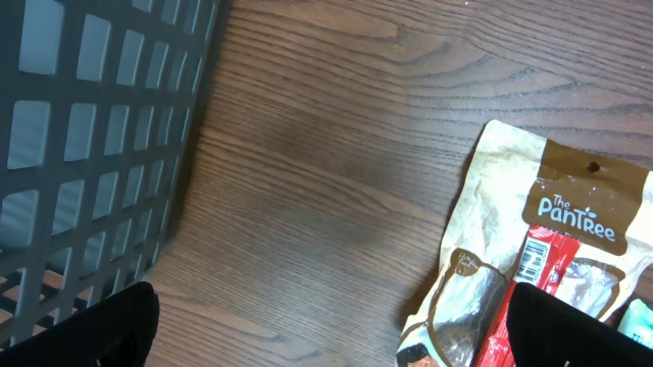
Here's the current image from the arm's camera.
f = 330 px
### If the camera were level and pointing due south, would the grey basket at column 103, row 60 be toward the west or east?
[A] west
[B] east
B

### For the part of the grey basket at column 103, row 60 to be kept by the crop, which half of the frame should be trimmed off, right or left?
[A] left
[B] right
B

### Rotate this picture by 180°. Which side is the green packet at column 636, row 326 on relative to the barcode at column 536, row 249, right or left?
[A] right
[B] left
B

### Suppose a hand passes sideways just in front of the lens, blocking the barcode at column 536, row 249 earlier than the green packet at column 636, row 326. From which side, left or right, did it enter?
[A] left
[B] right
A

